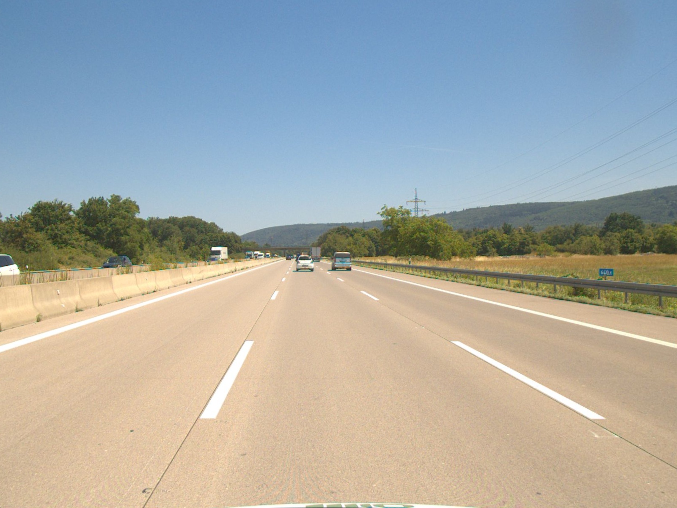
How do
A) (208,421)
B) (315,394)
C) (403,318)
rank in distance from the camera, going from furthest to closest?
(403,318) → (315,394) → (208,421)

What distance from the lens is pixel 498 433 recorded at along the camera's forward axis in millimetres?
5894

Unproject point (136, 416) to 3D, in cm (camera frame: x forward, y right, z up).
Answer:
(650, -193, -148)

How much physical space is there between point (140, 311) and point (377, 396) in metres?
12.9

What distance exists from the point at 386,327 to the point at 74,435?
9.50 meters

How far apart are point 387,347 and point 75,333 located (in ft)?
20.5

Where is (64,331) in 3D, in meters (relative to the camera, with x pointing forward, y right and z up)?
(13.79, -5.58, -1.50)

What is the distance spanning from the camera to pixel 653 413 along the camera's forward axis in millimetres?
6771

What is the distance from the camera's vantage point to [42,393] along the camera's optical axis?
24.8 ft

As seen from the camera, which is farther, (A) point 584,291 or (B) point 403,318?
(A) point 584,291

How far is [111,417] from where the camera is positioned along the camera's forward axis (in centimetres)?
652

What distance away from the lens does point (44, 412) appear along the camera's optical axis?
6.68 meters

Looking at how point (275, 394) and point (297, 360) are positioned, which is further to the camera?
point (297, 360)

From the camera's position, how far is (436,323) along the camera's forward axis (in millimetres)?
15661

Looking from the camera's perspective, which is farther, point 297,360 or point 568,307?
point 568,307

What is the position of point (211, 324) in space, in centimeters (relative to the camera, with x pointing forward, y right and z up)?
(1536, -286, -150)

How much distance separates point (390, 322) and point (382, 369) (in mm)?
6575

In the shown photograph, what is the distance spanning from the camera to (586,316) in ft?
58.5

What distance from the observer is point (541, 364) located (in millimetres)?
9876

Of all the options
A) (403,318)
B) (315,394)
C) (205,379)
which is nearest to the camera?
(315,394)

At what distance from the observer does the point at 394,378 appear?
28.3 ft

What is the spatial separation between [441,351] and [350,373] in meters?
2.65

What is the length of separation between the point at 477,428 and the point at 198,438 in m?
2.48
